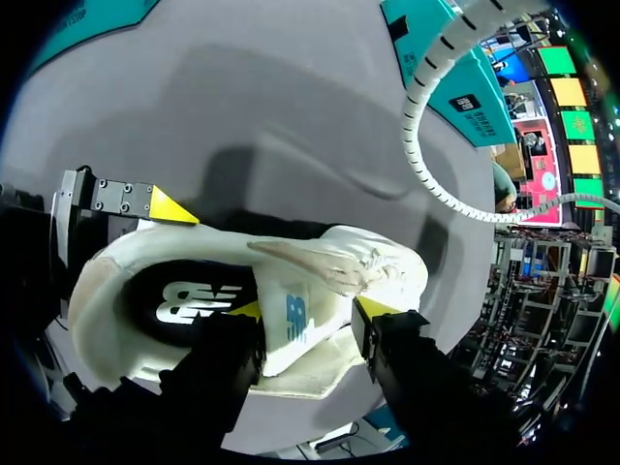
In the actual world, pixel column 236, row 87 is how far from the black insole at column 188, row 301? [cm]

18.1

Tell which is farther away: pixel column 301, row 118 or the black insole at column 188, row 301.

pixel column 301, row 118

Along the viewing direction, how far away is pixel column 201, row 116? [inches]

5.5

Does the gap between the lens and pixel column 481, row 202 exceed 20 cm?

Yep.

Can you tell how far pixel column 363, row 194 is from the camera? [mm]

222

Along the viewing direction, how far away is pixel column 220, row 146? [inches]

5.9

